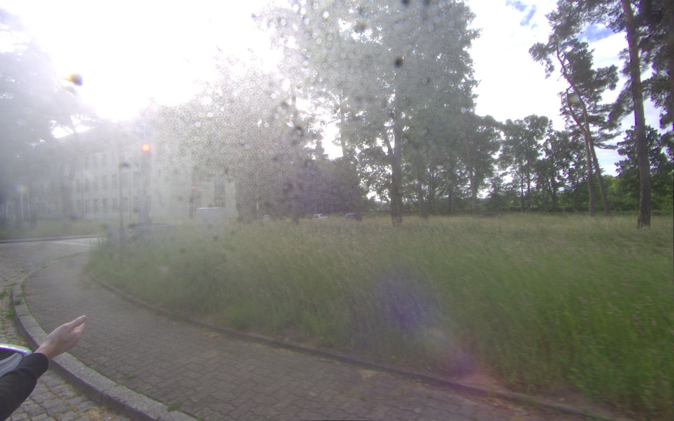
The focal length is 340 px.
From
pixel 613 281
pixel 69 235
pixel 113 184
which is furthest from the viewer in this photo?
pixel 113 184

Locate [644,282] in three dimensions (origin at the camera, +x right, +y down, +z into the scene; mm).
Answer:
(2821, 577, 3167)

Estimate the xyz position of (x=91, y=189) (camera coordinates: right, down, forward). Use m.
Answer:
(-41.47, -4.37, 58.13)

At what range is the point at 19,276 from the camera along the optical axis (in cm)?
895

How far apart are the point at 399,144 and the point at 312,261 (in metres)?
15.5

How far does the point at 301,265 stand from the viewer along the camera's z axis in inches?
191

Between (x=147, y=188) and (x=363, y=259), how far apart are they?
53.2m

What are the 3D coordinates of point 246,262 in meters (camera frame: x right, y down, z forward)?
(-1.44, 0.70, 5.48)

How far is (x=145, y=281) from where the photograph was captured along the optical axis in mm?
5916

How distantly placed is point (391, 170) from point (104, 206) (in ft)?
176

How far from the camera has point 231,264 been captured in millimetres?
5046

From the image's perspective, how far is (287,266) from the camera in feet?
15.5

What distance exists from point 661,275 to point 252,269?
4.84m

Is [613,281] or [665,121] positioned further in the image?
[665,121]

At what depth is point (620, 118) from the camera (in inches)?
250

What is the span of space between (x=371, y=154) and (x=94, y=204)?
57.5 meters

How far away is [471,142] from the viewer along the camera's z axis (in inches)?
1729

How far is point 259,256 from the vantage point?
15.5ft

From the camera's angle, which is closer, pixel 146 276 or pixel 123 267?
pixel 146 276

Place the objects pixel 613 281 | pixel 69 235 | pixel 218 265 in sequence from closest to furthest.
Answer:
pixel 613 281 < pixel 218 265 < pixel 69 235

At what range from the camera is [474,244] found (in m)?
4.02

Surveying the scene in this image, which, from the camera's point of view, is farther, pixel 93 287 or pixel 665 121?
pixel 665 121

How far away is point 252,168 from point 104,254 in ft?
48.2
